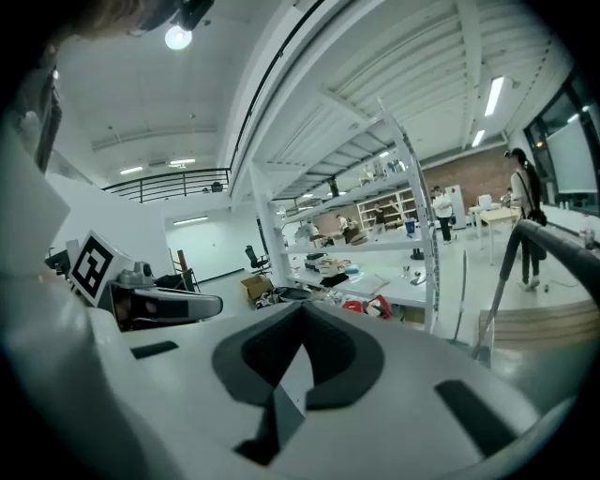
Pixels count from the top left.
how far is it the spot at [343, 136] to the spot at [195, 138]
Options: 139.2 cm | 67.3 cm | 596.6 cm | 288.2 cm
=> 596.6 cm
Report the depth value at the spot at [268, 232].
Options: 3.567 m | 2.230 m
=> 2.230 m
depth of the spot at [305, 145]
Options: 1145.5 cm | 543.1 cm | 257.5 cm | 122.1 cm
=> 257.5 cm
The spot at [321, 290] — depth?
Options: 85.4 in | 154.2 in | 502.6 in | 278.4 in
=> 85.4 in
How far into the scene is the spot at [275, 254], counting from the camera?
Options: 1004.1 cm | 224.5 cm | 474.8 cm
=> 224.5 cm
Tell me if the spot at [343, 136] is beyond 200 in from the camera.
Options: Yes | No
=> No
